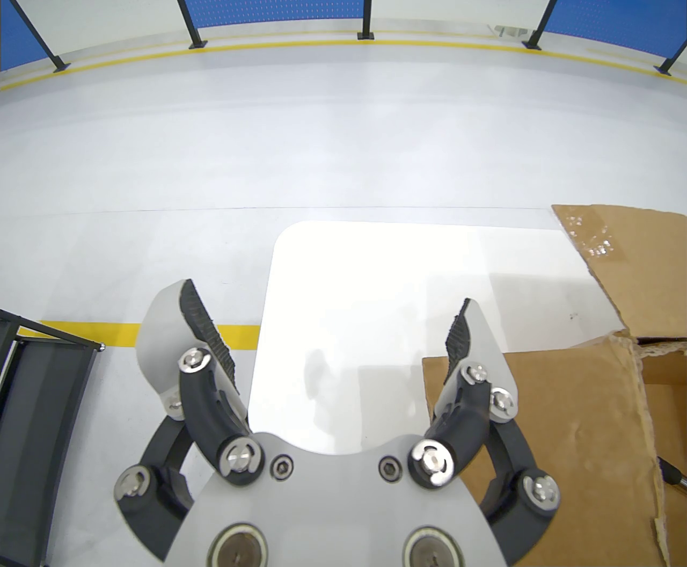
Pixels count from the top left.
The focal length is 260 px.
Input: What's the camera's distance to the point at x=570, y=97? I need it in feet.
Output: 5.4
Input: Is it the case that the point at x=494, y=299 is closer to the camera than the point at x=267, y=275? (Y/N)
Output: Y
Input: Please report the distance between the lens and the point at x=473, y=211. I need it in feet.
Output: 4.0
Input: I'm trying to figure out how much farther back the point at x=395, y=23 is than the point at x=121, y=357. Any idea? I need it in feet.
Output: 3.3
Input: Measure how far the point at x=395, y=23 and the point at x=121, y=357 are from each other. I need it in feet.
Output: 9.7
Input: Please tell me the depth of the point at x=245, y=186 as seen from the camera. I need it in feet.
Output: 4.3
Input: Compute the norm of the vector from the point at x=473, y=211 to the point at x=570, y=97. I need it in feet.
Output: 4.8
